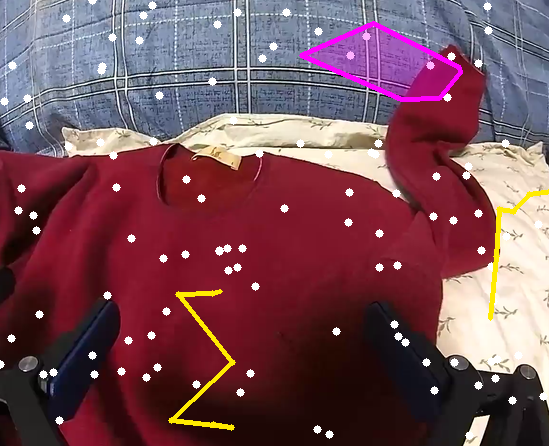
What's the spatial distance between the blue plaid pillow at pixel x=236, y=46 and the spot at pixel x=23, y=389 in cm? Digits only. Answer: 36.2
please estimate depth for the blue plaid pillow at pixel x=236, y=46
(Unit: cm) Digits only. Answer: 30.4
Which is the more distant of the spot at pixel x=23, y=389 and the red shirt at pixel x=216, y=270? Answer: red shirt at pixel x=216, y=270
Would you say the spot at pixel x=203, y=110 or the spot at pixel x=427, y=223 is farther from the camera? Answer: spot at pixel x=203, y=110
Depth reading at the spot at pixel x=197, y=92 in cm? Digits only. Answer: 32.2
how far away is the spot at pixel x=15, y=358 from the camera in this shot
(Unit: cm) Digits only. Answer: 12.4
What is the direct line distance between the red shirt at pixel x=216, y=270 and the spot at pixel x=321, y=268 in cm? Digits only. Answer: 7.2
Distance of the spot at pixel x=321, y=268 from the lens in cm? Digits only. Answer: 20.1
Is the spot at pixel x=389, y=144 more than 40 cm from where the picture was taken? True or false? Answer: False.
